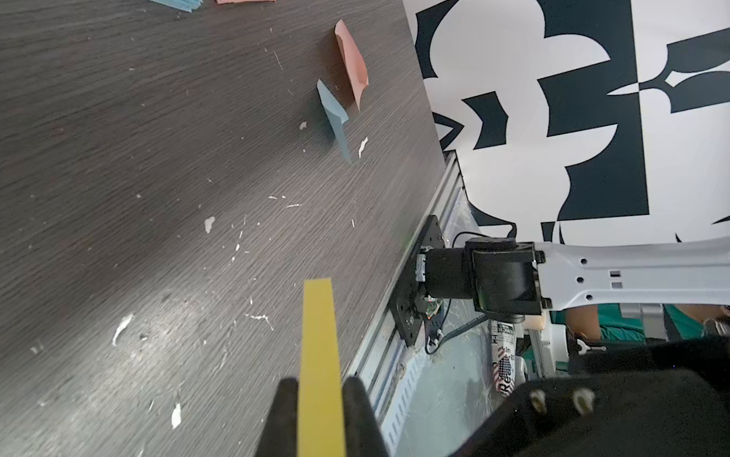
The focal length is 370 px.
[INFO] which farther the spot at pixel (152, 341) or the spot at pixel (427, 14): The spot at pixel (427, 14).
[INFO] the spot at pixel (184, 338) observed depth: 208 millimetres.
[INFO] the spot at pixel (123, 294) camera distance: 177 millimetres.
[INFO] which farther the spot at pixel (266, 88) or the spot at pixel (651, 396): The spot at pixel (266, 88).
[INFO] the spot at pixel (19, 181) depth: 138 millimetres.
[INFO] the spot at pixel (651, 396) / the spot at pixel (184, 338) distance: 205 millimetres.
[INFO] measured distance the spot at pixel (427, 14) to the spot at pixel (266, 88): 486 millimetres.
